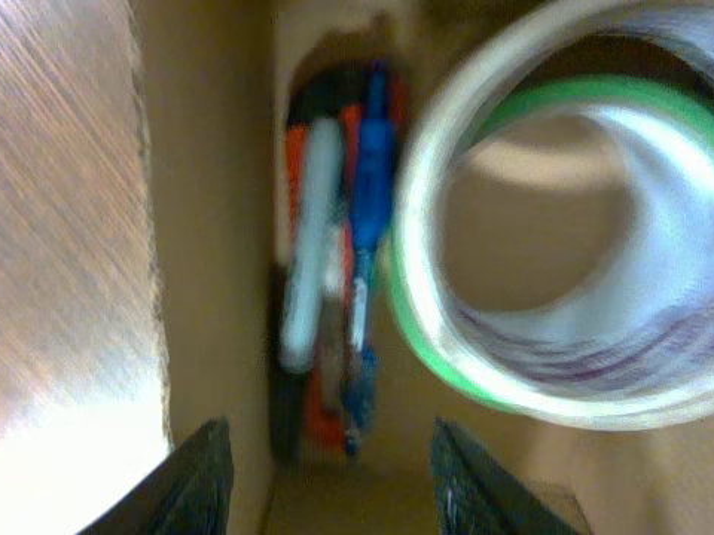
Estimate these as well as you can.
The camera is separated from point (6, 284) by 7.6 in.
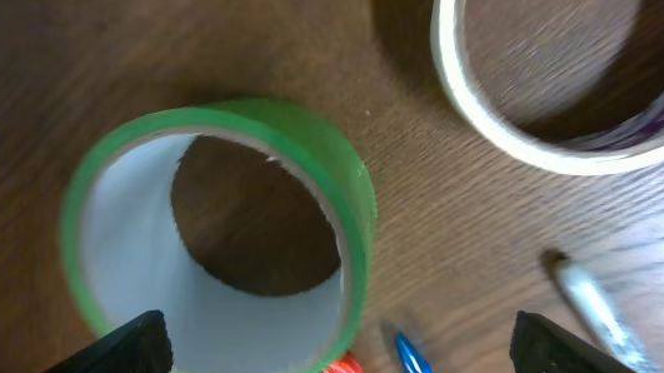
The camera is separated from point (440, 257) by 6.2 in.
